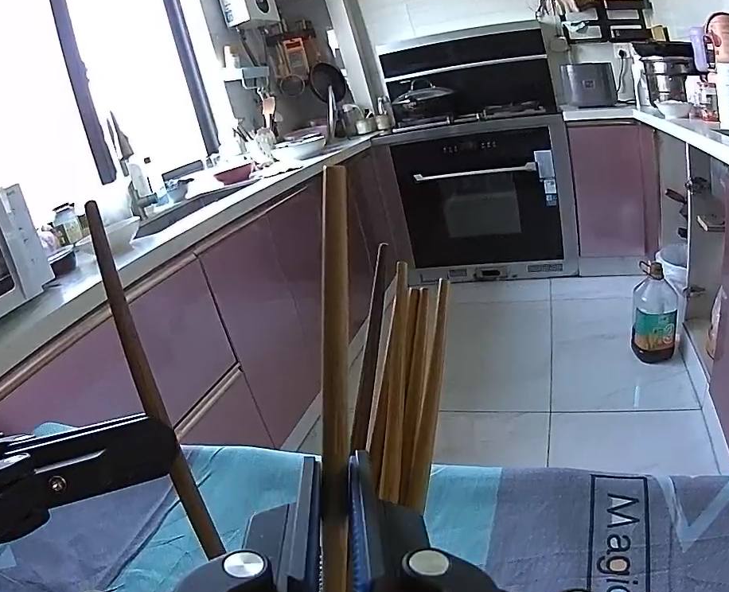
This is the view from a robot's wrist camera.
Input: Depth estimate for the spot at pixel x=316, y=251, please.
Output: Approx. 170.4 cm.
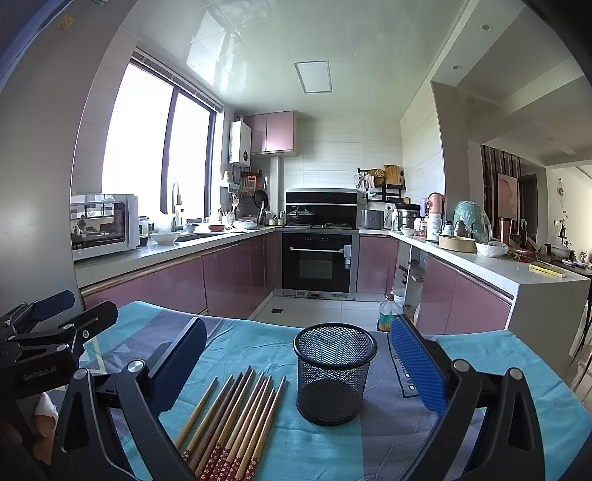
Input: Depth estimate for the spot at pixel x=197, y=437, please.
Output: Approx. 15.9 cm.
